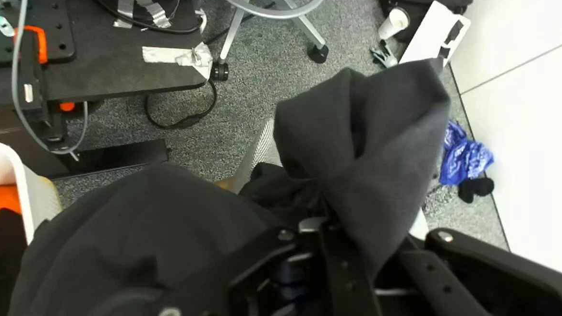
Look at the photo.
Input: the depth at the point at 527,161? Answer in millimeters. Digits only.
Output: 1489
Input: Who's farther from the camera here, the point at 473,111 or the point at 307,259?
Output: point at 473,111
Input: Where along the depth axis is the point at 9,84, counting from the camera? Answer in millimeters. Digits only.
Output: 375
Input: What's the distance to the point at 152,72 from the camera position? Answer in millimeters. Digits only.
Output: 434
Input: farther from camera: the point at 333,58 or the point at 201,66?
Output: point at 333,58
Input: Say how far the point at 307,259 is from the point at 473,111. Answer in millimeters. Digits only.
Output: 1839
